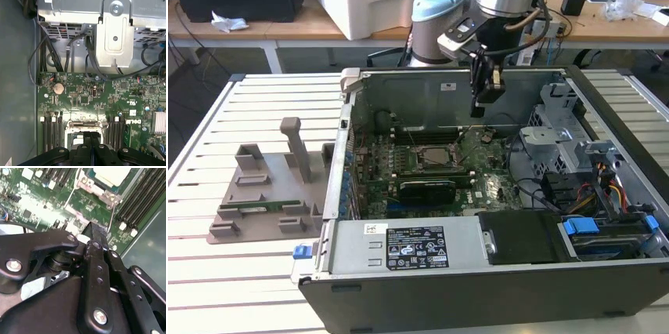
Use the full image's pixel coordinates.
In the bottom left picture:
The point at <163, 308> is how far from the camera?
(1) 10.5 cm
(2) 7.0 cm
1
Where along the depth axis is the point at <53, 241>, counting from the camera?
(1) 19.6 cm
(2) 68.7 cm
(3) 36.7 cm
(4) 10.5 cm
4
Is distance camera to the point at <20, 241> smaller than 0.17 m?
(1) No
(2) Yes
2
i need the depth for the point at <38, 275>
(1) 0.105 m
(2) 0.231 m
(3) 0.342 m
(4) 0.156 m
1
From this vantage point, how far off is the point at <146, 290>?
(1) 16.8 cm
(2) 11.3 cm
2
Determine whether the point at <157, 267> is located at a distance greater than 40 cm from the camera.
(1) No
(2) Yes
1
